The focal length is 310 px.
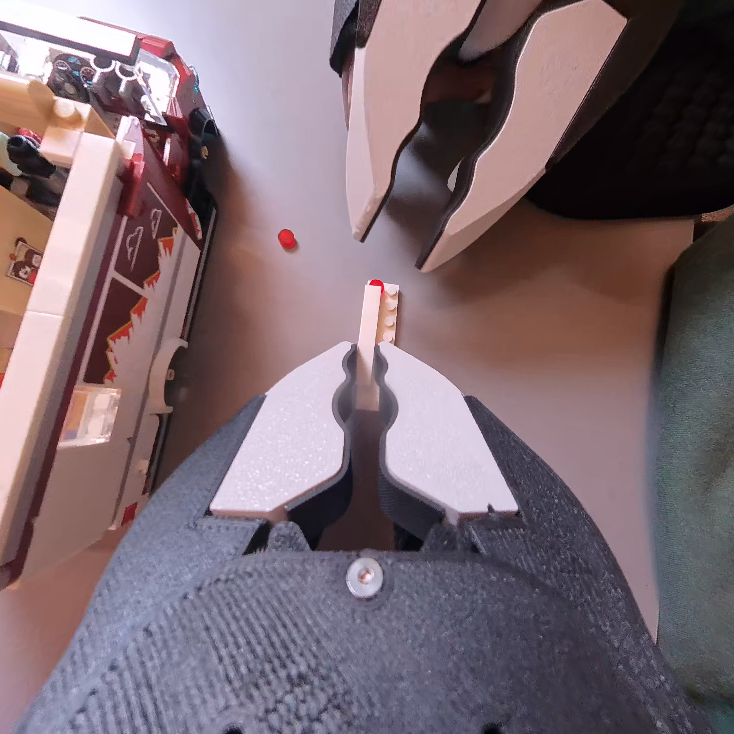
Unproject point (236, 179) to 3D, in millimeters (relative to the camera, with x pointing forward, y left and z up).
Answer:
(154, 65, 94)

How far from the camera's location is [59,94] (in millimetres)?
108

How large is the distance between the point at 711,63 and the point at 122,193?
1.068ft

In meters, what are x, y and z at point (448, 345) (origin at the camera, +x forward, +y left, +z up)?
(0.160, -0.043, 0.011)

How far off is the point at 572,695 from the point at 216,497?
65 mm

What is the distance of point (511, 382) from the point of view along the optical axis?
0.16 meters

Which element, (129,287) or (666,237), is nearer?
(129,287)

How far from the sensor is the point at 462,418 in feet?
0.29

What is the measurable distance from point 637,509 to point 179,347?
24.6 cm

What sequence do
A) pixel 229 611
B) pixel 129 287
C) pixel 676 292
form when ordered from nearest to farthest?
1. pixel 229 611
2. pixel 129 287
3. pixel 676 292

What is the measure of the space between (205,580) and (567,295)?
203 millimetres

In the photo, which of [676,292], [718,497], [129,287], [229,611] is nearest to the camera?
[229,611]

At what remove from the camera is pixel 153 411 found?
12.0cm

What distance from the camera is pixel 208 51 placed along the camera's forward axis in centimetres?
16.0

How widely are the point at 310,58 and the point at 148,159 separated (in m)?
0.13

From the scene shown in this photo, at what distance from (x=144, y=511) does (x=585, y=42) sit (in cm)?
17.5

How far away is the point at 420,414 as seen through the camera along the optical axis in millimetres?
88

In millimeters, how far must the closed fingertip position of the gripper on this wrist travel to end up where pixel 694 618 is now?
201

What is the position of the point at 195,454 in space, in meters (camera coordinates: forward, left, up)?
(0.076, 0.042, -0.022)

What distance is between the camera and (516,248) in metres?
0.17

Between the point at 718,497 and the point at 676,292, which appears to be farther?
the point at 676,292

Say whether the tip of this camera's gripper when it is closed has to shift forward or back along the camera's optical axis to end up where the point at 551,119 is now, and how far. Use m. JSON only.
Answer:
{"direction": "back", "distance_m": 0.041}

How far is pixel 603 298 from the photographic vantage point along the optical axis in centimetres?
17.9

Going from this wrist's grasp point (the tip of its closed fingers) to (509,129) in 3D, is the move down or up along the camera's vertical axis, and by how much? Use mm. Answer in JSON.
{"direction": "up", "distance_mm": 71}

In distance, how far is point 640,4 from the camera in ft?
0.30

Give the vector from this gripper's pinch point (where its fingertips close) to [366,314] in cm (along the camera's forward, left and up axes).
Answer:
(0.6, 0.0, 1.7)

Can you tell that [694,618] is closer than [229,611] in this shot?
No
